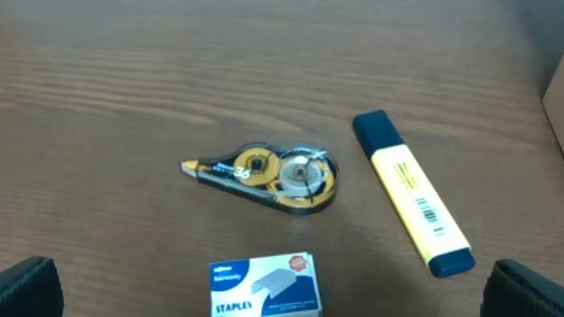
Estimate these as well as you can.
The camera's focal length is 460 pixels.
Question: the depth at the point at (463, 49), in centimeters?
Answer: Approx. 38.7 centimeters.

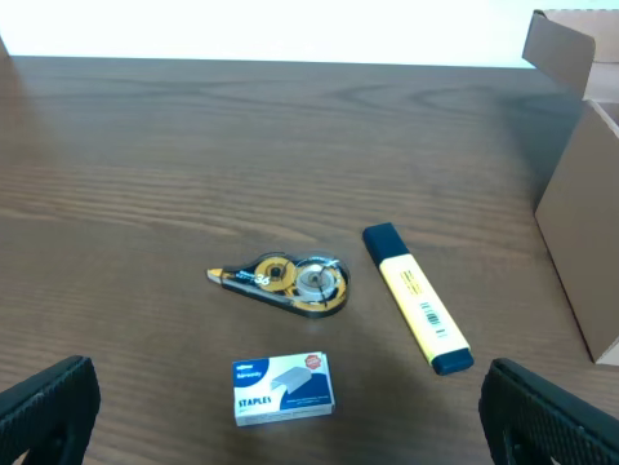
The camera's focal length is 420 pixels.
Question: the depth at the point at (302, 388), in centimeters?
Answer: Approx. 22.2 centimeters.

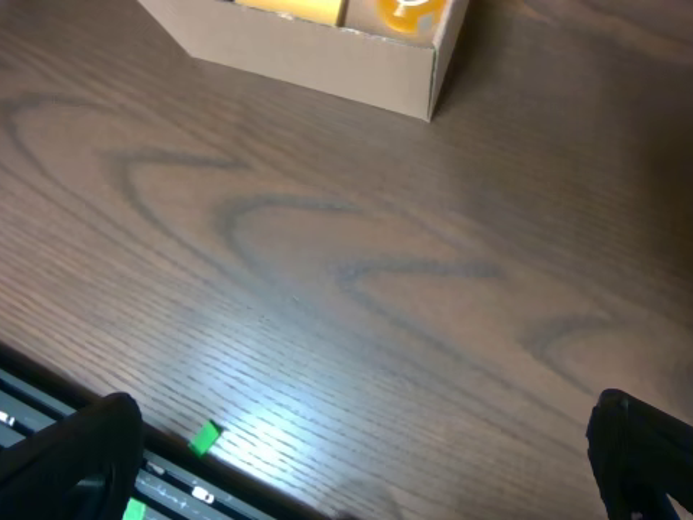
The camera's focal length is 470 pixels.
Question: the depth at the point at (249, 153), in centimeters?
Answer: Approx. 34.9 centimeters.

